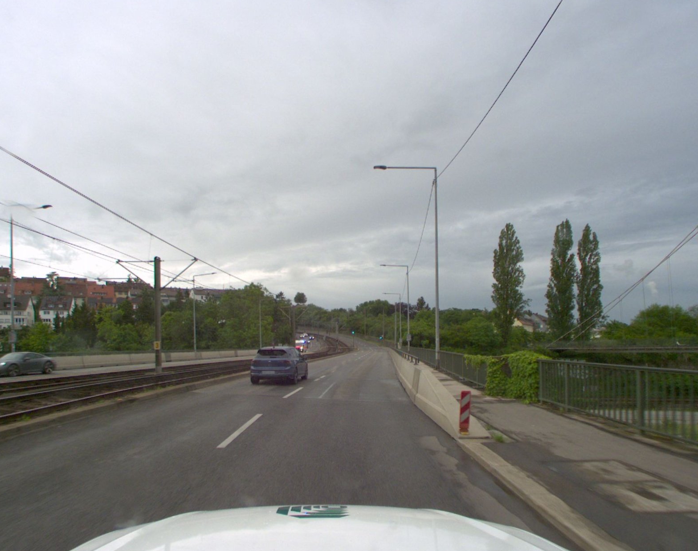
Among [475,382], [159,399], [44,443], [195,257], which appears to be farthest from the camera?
[195,257]

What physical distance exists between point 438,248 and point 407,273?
2910 centimetres

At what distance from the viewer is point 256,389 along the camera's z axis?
13.8 meters

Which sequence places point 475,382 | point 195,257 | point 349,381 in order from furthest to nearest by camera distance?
point 195,257
point 349,381
point 475,382

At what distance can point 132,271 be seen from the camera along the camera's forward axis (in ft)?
69.2

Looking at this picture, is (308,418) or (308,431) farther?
(308,418)

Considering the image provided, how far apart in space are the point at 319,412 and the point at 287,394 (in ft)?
11.4

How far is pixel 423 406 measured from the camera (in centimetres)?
971

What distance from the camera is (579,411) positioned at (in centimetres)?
854

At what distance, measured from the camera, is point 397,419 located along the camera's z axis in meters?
8.49

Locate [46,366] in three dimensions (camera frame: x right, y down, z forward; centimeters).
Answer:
(-1750, 503, 2287)

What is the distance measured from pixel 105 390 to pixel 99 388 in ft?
1.96

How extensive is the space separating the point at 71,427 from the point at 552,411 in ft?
29.6

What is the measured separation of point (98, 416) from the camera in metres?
8.02

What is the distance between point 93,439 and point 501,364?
10027 mm

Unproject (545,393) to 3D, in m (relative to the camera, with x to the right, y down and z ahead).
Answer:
(4.34, 2.61, 9.80)

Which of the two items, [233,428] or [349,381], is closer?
[233,428]

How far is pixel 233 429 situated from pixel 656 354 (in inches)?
3822

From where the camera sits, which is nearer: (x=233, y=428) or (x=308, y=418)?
(x=233, y=428)

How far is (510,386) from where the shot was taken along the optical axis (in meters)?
11.6

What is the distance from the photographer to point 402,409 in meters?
9.67

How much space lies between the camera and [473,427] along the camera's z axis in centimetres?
676

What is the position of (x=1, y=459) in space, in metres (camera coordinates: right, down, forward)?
(-4.49, 2.31, 4.89)
